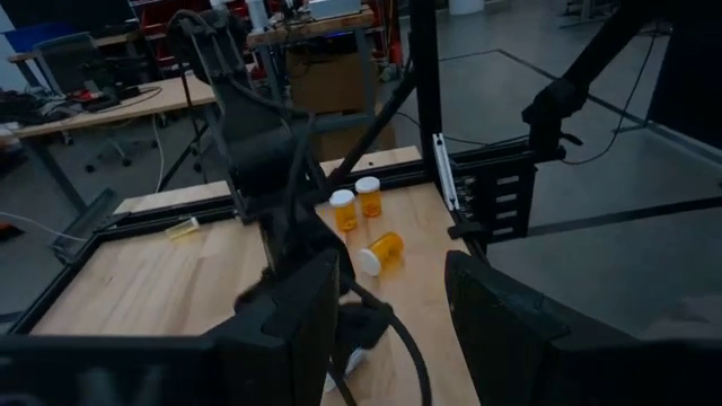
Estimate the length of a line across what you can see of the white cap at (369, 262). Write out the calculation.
Physical size ≈ 4.4 cm
Opposite edges: (363, 250), (376, 275)
Apparent size = √((376 − 363)² + (275 − 250)²) = 28 px
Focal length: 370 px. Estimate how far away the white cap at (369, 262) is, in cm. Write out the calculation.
Depth = focal length × physical size ÷ apparent size = 370 × 4.4 ÷ 28 = 58.1 cm
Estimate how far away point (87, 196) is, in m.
2.892
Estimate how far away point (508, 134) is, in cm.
275.9
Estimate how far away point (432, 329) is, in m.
0.480
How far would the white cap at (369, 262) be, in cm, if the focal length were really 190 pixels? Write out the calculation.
Depth = focal length × physical size ÷ apparent size = 190 × 4.4 ÷ 28 = 29.9 cm
